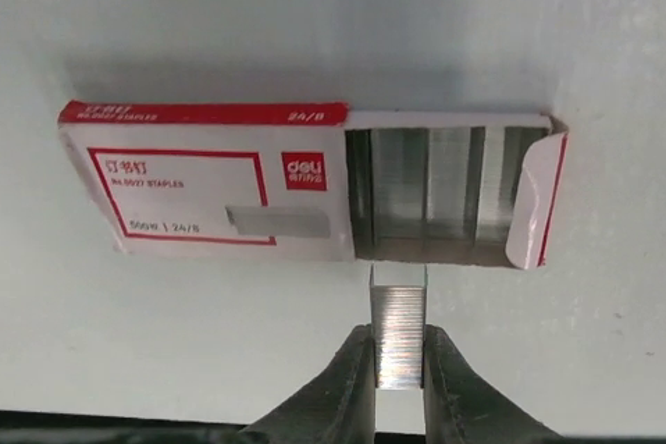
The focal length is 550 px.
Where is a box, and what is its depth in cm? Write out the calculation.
Pixel: (317, 180)
Opposite edges: (78, 173), (557, 190)
Span in pixels = sqrt((557 - 78)^2 + (190 - 173)^2) = 479 px
Actual span ≈ 11.8 cm
Depth = focal length * actual span / span in pixels = 550 * 11.8 / 479 = 13.5 cm
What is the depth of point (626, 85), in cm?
11.9
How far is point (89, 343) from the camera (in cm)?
19.3
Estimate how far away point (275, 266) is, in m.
0.162
